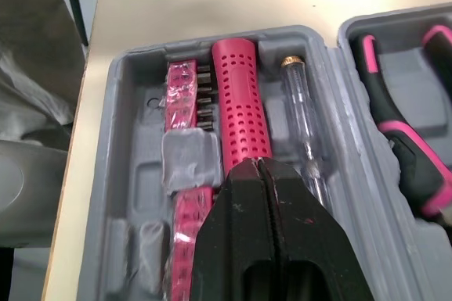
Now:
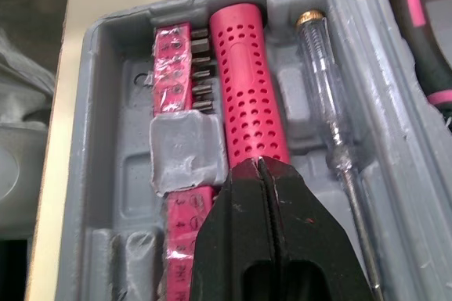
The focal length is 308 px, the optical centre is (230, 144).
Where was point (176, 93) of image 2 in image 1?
[184, 114]
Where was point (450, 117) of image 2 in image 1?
[393, 142]
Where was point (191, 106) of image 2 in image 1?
[196, 125]
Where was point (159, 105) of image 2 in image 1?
[170, 123]
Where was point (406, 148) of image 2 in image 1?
[360, 162]
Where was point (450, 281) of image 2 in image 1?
[387, 259]
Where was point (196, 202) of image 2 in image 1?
[199, 198]
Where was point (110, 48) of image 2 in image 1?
[129, 75]
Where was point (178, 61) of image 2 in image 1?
[187, 89]
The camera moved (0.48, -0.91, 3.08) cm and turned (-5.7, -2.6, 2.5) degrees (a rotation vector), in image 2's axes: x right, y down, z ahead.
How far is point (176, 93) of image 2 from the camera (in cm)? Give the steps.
In image 1: (184, 114)
Lens distortion: small
Without the rotation = (184, 114) rotated by (5.7, 2.6, -2.5) degrees = (196, 85)
Parallax in x = 196 - 176 = 20 px
Pixels from centre = 196 - 230 = -34 px
Depth = (focal length × move right - pixels from centre × move ahead) / parallax = (308 × 0.48 - (-34) × 3.08) / 20 = (147.84 - (-104.72)) / 20 = 252.56 / 20 = 12.6 cm
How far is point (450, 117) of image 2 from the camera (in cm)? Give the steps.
In image 1: (393, 142)
Lens distortion: small
Without the rotation = (393, 142) rotated by (5.7, 2.6, -2.5) degrees = (412, 103)
Parallax in x = 412 - 450 = -38 px
Pixels from centre = 412 - 230 = 182 px
Depth = (focal length × move right - pixels from centre × move ahead) / parallax = (308 × 0.48 - 182 × 3.08) / (-38) = (147.84 - 560.56) / (-38) = -412.72 / (-38) = 10.9 cm
